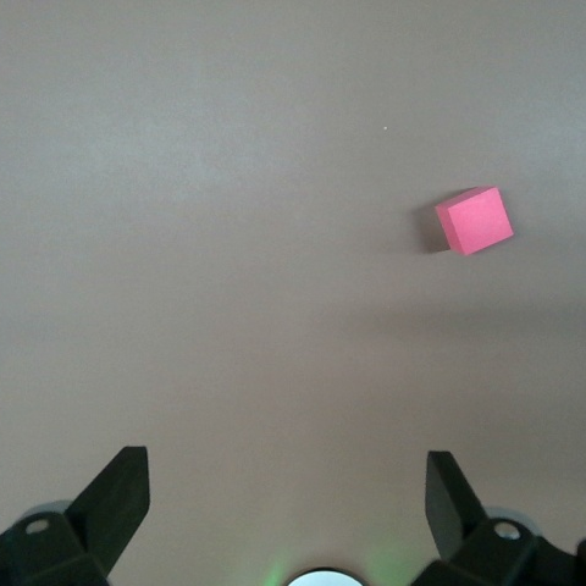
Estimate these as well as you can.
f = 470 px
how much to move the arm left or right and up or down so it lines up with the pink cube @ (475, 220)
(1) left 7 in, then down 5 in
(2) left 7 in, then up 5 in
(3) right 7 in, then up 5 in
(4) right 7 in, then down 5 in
3
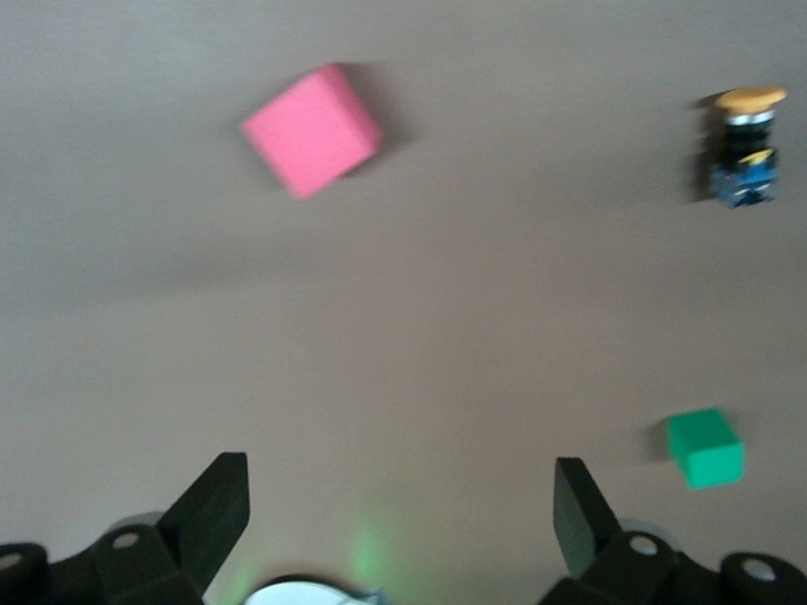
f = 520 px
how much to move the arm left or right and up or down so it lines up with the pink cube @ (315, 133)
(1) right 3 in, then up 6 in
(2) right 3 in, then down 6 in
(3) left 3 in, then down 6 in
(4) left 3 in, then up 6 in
4
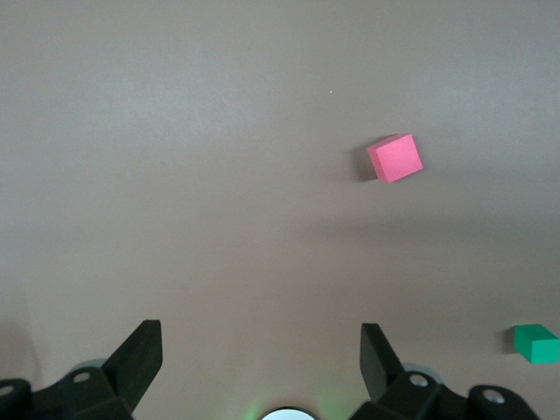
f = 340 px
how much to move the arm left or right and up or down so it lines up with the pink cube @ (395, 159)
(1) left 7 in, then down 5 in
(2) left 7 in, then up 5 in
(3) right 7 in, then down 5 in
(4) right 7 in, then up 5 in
4
